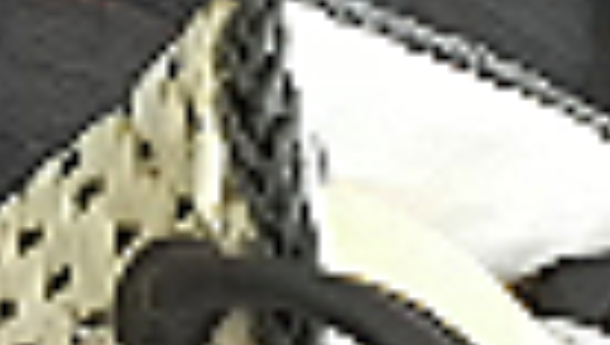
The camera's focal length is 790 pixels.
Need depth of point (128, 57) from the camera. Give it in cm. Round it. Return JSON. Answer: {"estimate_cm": 96}
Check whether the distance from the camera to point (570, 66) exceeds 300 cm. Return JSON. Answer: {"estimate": false}
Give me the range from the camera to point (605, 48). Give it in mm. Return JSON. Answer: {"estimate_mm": 1778}
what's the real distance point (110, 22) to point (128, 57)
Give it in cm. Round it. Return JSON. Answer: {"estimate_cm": 4}
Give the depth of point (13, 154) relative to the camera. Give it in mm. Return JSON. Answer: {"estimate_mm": 841}
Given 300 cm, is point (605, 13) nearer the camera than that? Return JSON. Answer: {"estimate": true}
